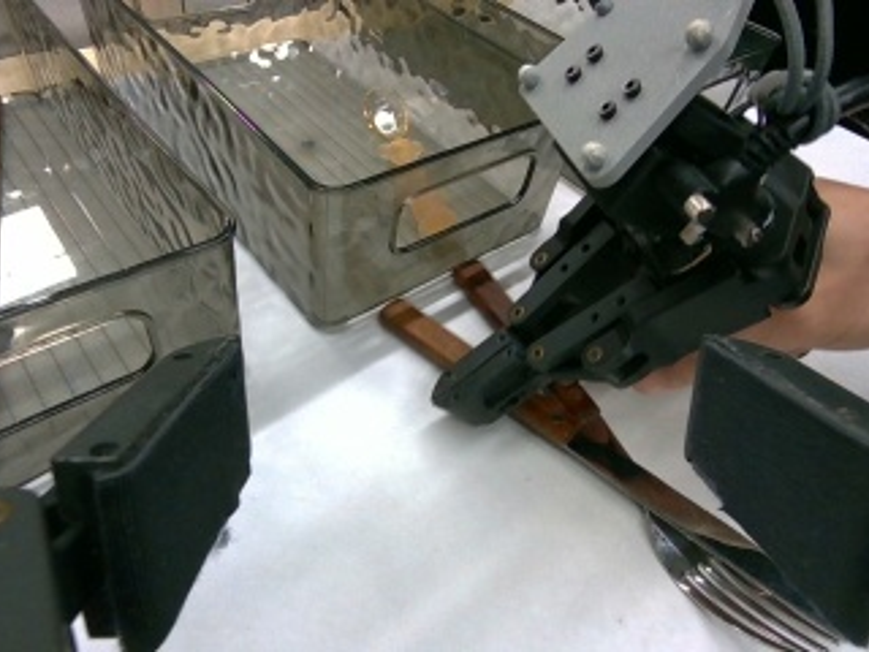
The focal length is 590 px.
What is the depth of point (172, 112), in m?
0.29
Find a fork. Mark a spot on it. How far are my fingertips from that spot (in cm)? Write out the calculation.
Where the fingertips would meet: at (473, 365), depth ≈ 11.4 cm
Fork: at (720, 590), depth ≈ 20.3 cm
Ahead = object depth - fingertip depth = 20.3 - 11.4 = 8.9 cm
Right of the fingertips ≈ 9.3 cm
Down from the fingertips ≈ 8.4 cm
Total distance = √(ahead² + right² + down²) = √(8.9² + 9.3² + 8.4²) = 15.4 cm
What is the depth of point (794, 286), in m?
0.16
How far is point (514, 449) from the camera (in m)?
0.23
